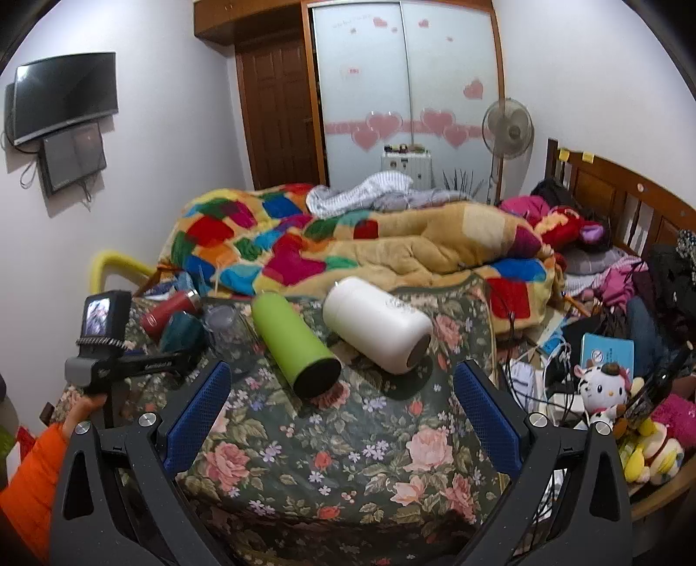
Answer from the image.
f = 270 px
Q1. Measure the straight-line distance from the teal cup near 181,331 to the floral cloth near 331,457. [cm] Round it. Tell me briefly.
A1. Looks like 27 centimetres.

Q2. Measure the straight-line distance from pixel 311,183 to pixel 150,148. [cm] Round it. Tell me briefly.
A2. Looks like 173 centimetres.

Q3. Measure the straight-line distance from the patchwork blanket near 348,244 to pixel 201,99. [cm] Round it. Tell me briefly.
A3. Looks like 220 centimetres.

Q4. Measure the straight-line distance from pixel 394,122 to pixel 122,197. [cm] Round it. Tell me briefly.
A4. Looks like 197 centimetres.

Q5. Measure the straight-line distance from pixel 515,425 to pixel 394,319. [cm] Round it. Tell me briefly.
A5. Looks like 23 centimetres.

